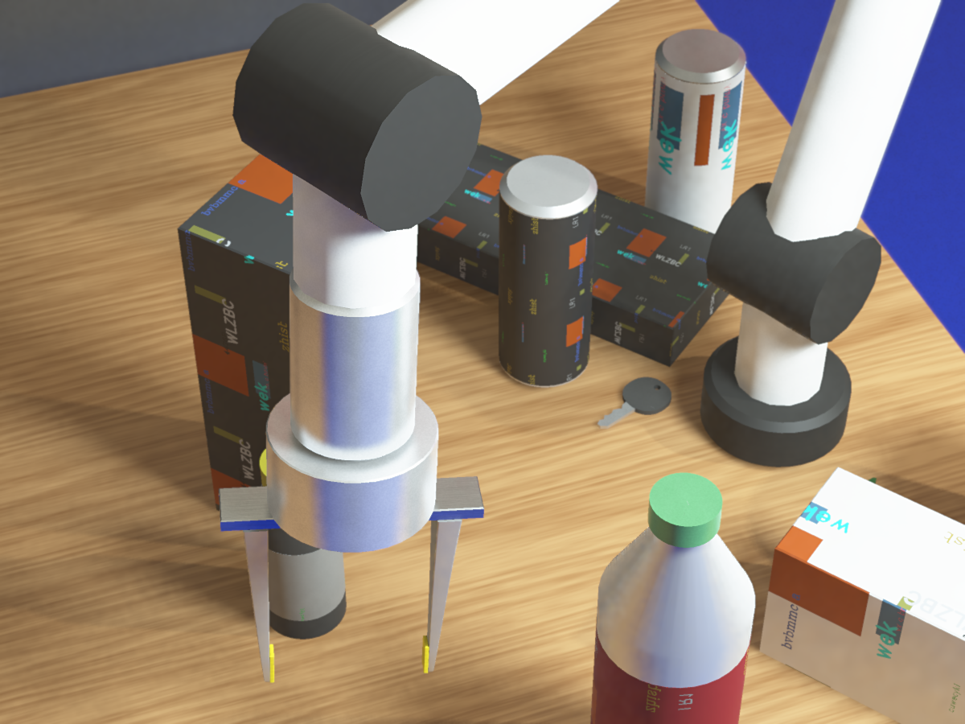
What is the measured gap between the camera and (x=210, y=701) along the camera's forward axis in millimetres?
1002

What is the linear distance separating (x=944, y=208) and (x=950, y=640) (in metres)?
1.66

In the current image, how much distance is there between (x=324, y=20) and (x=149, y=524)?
1.402 feet

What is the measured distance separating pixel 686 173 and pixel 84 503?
1.323ft

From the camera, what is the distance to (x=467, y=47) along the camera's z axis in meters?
0.74

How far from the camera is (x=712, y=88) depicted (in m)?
1.16

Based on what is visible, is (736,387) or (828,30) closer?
(828,30)

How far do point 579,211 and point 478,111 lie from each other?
337mm

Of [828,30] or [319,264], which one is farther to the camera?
[828,30]

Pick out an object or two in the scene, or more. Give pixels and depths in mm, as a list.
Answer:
- key (639,400): 1151 mm
- can (546,269): 1096 mm

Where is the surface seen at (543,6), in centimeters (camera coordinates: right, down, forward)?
(2.3, -13.4, 76.0)

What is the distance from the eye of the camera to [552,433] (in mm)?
1136

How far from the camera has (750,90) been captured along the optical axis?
137.3cm

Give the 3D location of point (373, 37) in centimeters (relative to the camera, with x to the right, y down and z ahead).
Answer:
(-4.0, -11.8, 73.3)

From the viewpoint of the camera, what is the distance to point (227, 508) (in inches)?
33.26

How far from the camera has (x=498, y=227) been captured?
122.0 centimetres

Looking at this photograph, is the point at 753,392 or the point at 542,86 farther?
the point at 542,86

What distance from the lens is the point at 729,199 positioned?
1.24 m
